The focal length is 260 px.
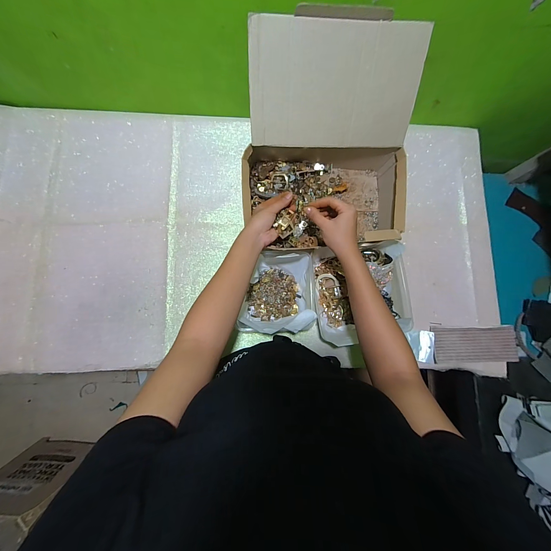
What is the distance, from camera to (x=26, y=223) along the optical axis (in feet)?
1.88

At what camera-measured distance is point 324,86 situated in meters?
0.47

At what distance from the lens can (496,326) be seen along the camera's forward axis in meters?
0.59

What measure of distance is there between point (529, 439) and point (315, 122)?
37.28 inches

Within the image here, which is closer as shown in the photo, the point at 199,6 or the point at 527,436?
the point at 199,6

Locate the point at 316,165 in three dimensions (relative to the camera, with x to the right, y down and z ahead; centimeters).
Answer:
(9.7, -25.9, 60.5)

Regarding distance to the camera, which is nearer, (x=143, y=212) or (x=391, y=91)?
(x=391, y=91)

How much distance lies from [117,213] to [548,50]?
0.93 meters

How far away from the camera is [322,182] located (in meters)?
0.61

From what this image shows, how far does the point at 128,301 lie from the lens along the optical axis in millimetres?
562

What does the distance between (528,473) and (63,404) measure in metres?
1.84

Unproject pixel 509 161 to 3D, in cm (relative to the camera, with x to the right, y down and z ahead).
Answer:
(71.3, -34.7, 78.0)

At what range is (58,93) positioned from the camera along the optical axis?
57.8cm

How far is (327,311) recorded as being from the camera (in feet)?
1.87

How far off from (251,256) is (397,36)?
45.3 centimetres

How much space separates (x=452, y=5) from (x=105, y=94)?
2.255ft

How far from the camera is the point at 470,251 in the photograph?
2.027ft

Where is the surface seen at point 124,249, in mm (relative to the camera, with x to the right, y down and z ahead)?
(-338, -58, 574)

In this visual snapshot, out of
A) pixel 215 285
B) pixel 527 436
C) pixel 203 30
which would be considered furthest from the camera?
pixel 527 436

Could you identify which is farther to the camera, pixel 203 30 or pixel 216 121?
pixel 216 121

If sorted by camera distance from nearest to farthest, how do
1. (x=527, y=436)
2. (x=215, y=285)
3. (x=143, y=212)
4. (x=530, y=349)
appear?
(x=215, y=285)
(x=143, y=212)
(x=527, y=436)
(x=530, y=349)

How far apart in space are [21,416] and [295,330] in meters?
1.59

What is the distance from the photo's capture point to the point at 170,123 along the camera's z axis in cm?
63.0
